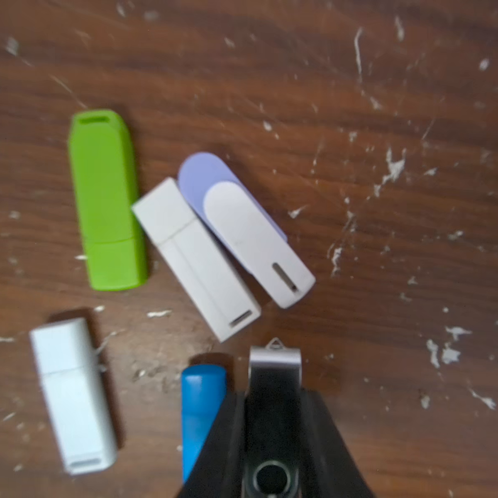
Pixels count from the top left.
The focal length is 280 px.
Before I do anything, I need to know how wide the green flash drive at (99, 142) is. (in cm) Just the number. 2.1
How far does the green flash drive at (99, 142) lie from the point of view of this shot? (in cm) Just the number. 9.9
